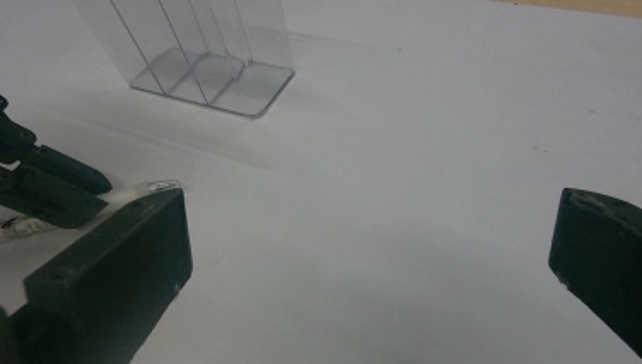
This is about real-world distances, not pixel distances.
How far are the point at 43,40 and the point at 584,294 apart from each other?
1.521 ft

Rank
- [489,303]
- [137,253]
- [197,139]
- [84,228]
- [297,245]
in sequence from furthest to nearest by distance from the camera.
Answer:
[197,139], [84,228], [297,245], [489,303], [137,253]

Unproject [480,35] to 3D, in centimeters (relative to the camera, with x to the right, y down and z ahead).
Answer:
(12.7, -11.7, 28.7)

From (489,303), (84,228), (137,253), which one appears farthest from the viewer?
(84,228)

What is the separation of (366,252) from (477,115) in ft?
0.396

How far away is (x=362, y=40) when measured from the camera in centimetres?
30.2

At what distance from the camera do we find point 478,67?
0.264 metres

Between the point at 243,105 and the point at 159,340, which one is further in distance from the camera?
the point at 243,105

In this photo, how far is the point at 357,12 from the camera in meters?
0.330

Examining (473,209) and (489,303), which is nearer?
(489,303)

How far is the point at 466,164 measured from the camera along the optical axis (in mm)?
212

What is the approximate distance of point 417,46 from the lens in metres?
0.288

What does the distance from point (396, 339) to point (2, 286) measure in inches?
8.02

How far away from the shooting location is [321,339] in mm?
163

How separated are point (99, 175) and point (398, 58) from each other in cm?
22.0

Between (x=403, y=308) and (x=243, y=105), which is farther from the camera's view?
(x=243, y=105)

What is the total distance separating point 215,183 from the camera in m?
0.226

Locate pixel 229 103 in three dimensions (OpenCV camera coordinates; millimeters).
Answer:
(-66, -57, 270)

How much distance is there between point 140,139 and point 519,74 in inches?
10.56

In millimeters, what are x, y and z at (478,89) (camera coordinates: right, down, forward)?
(109, -63, 250)

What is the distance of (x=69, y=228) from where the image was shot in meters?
0.208

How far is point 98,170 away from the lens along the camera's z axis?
24.5cm

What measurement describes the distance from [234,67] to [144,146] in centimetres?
8.1
